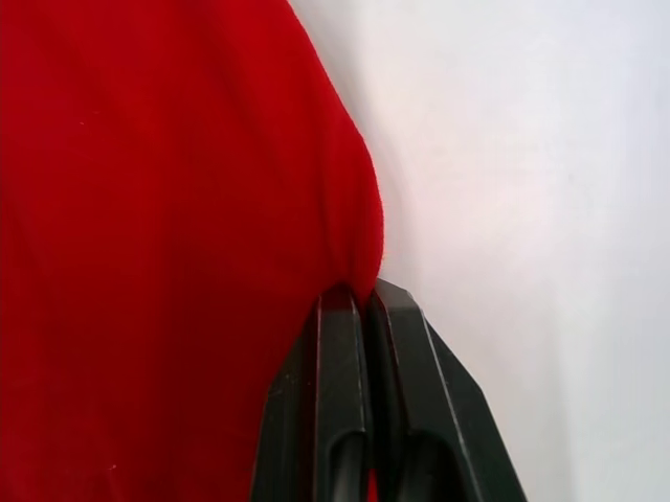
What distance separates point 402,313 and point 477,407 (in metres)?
0.019

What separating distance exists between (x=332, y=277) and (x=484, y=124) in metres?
0.051

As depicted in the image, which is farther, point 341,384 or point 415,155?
point 415,155

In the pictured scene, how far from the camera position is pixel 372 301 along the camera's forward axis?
3.09 inches

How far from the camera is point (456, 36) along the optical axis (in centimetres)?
9.5

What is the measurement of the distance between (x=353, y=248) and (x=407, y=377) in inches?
1.42

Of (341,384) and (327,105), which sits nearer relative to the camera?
(341,384)

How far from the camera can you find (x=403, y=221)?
0.096 meters

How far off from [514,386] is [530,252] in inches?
1.28

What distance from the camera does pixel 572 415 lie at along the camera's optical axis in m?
0.099

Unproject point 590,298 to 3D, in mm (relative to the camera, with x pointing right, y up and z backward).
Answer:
(61, -12, -97)

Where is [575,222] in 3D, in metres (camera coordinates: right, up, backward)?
(0.057, 0.007, -0.097)

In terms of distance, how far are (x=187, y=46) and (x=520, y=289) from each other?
0.097 metres

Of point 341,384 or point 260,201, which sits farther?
point 260,201

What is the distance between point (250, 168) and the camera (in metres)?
0.094

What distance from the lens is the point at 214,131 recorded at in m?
0.095

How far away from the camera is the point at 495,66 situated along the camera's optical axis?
95 mm

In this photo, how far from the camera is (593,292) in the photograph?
0.319ft

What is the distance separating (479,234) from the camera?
0.097 m

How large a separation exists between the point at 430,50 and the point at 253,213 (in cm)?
5.6

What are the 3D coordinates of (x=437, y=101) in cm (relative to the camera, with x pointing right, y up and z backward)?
(2.4, 3.5, -9.6)
